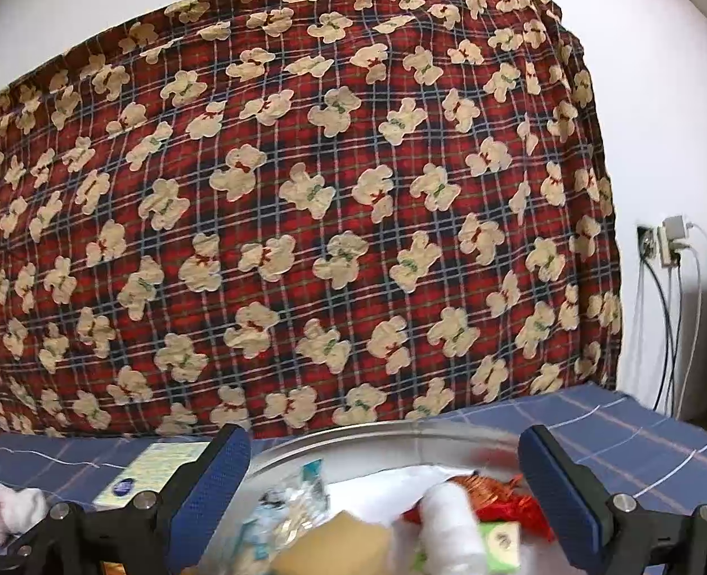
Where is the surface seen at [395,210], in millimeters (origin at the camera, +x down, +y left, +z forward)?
(-107, -57, 472)

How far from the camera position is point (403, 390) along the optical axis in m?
0.478

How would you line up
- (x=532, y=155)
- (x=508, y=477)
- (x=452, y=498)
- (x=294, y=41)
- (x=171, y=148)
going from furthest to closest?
(x=532, y=155)
(x=294, y=41)
(x=171, y=148)
(x=508, y=477)
(x=452, y=498)

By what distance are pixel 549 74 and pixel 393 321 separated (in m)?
0.560

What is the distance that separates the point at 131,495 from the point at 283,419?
0.891 ft

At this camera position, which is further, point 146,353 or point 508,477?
point 146,353

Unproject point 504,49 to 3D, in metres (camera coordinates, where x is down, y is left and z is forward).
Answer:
(-0.455, -0.261, 0.485)

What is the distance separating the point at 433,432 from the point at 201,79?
0.582 metres

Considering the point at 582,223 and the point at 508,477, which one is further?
the point at 582,223

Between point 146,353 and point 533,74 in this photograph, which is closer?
point 146,353

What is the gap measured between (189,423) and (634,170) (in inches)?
38.35

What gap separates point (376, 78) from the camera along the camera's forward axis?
0.446m

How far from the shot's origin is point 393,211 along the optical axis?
472mm

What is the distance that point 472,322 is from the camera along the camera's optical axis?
1.580 ft

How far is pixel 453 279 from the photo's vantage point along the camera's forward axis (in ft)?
1.576

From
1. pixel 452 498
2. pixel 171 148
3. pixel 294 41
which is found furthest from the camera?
pixel 294 41

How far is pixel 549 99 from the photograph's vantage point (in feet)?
1.641

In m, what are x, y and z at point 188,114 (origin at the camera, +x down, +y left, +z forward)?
(-0.264, 0.248, 0.428)

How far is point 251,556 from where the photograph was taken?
0.521 ft

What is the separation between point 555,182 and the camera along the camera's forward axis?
19.86 inches

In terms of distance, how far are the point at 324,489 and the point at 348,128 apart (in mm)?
437

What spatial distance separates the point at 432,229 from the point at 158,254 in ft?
1.243

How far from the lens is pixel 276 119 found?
1.387 ft
